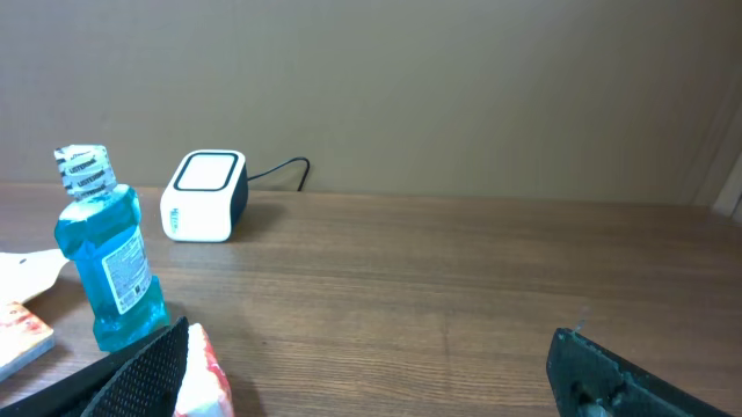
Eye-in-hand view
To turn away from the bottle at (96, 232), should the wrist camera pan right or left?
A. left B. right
B
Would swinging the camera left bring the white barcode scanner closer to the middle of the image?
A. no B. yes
B
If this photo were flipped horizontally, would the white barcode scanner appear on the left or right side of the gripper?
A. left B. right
B
